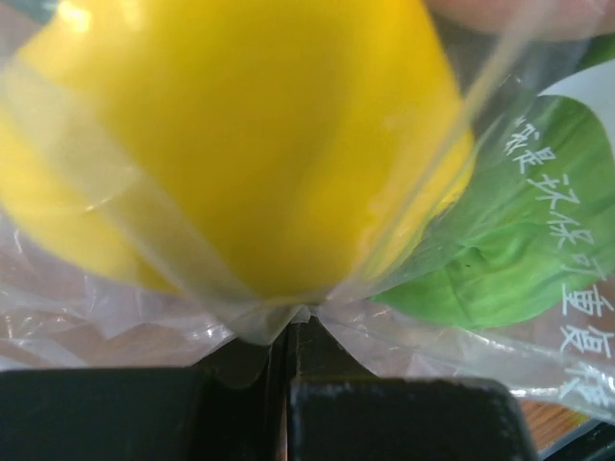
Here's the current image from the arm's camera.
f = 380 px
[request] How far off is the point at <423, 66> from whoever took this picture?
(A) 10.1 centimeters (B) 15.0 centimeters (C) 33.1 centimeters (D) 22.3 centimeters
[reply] A
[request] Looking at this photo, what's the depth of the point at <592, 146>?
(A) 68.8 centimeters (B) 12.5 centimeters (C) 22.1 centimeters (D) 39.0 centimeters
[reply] B
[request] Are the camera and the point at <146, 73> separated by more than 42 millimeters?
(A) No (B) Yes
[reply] B
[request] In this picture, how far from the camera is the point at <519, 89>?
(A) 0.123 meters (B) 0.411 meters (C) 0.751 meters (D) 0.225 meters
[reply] A
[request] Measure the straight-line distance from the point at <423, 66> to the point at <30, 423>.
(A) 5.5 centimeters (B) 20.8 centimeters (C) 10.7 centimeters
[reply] C
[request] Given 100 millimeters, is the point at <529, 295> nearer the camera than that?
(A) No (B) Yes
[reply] A
